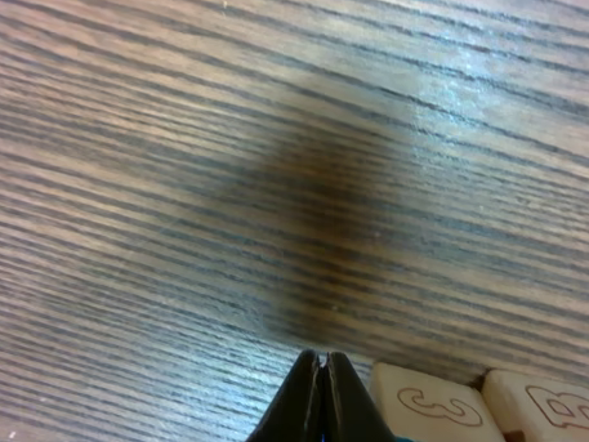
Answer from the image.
Prompt: How far away is the block at (434, 414) from the hand's fingertips?
Response: 0.03 metres

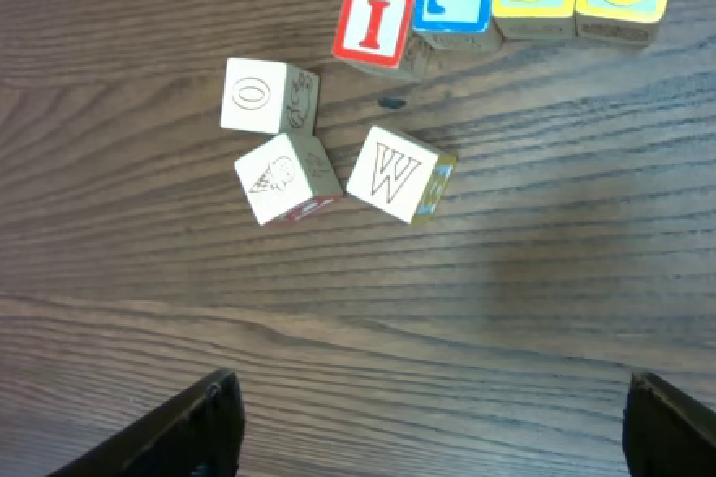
Prompt: How far away is the blue-bordered block at (455, 25) from the hand's fingertips?
Response: 0.15 metres

